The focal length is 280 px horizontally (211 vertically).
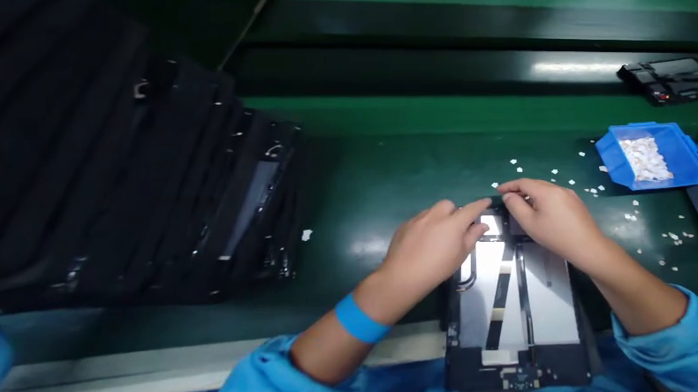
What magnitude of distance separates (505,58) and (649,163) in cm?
41.9

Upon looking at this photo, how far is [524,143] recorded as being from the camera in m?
0.393

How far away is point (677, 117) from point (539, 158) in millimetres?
346

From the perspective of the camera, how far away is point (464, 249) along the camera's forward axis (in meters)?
0.303

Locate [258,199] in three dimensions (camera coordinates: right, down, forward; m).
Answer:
(-0.085, 0.002, 0.365)

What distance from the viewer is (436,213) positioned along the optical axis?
32.4 centimetres

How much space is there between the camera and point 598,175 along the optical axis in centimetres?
34.5

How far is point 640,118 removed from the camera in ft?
1.164

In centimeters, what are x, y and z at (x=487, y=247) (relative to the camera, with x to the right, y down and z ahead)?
(16.4, 9.2, 33.7)

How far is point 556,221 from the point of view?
0.237 meters

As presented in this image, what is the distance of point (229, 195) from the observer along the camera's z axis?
0.355m

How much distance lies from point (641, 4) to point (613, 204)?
42.00 inches

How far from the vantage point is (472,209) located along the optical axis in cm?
32.0

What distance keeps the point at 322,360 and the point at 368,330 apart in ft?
0.138

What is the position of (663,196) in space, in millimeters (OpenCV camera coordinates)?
(477, 19, 303)

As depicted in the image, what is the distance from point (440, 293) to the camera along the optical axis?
1.159 feet
